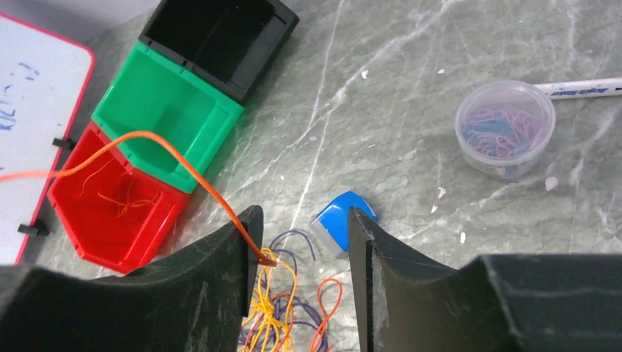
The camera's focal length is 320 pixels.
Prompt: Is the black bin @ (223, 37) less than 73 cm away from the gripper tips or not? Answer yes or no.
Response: Yes

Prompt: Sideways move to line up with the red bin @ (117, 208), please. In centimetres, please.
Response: left 28.7

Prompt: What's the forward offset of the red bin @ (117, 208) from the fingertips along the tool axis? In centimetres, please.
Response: 17.8

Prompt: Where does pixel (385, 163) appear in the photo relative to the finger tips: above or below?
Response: Above

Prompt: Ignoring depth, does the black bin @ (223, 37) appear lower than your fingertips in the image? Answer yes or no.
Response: No

